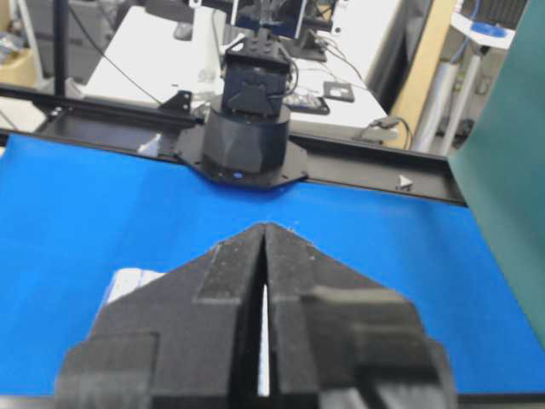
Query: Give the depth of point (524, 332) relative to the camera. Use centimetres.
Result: 59.1 cm
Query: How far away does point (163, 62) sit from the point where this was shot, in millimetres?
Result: 1219 mm
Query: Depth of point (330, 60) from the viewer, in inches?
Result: 56.6 in
